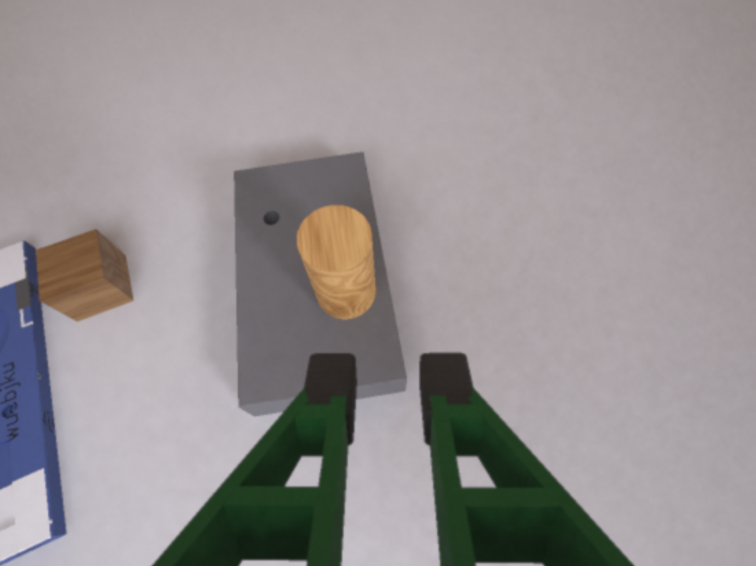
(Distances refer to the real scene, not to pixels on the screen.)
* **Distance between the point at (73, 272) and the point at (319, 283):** 16.0cm
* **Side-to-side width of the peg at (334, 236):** 3.4cm
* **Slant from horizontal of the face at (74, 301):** 90°
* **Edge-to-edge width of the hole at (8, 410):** 0.7cm
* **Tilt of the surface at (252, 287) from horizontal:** 0°
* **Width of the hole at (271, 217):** 1.0cm
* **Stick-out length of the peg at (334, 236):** 6.3cm
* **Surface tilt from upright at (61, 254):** 90°
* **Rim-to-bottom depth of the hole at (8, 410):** 0.3cm
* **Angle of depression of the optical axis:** 66°
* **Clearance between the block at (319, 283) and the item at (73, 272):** 7.6cm
